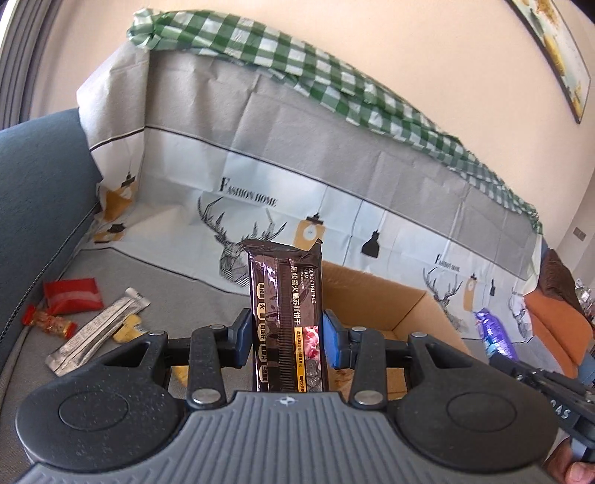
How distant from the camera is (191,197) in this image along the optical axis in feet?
1.626

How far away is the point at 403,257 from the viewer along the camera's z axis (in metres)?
0.691

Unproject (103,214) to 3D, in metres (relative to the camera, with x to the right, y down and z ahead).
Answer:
(-0.337, -0.063, 0.417)

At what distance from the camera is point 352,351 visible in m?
0.094

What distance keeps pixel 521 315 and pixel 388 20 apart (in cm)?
125.2

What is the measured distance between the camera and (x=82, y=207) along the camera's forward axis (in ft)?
1.082

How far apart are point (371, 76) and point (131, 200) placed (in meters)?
0.644

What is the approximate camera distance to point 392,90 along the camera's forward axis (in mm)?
627

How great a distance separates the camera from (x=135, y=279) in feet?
1.134

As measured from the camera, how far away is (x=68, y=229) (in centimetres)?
29.5

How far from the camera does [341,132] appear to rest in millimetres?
545

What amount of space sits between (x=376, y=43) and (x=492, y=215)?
0.665 metres

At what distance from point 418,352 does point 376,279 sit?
0.324 meters

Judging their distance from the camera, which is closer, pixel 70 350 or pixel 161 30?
pixel 70 350

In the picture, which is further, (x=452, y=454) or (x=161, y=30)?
(x=161, y=30)

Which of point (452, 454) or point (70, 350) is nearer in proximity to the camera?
point (452, 454)

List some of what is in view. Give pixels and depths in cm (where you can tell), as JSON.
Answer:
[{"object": "silver stick pack", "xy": [99, 333], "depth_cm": 24.7}, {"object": "purple pack", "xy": [494, 331], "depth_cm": 19.7}, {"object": "yellow packet", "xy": [128, 328], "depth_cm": 27.2}, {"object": "red packet", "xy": [73, 295], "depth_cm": 25.3}, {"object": "small red candy", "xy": [50, 324]}, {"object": "dark brown snack pack", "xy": [286, 298], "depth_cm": 13.9}]

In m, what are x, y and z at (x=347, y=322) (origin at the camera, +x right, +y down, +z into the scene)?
(0.096, 0.121, 0.437)
